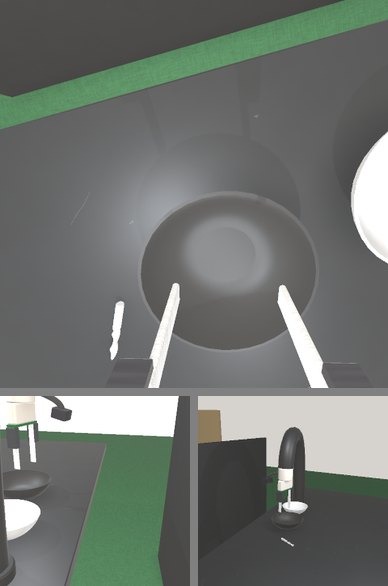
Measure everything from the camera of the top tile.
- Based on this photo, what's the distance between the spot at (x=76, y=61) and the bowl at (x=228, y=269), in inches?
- 33.3 in
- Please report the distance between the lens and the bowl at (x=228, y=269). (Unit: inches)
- 8.8 in
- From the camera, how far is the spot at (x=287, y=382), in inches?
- 10.0 in
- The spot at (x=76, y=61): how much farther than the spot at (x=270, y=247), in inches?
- 20.2 in
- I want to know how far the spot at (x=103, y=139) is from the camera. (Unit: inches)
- 8.2 in
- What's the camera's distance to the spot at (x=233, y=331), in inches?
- 8.2 in
